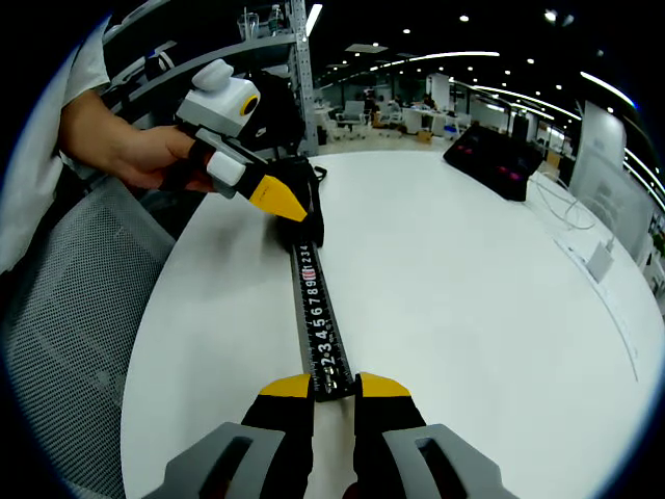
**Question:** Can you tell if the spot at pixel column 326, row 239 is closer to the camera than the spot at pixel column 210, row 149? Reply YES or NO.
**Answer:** NO

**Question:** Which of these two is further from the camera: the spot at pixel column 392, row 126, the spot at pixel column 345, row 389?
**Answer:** spot at pixel column 392, row 126

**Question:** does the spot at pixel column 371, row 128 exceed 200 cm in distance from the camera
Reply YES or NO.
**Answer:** YES

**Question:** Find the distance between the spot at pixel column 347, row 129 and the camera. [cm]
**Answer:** 388

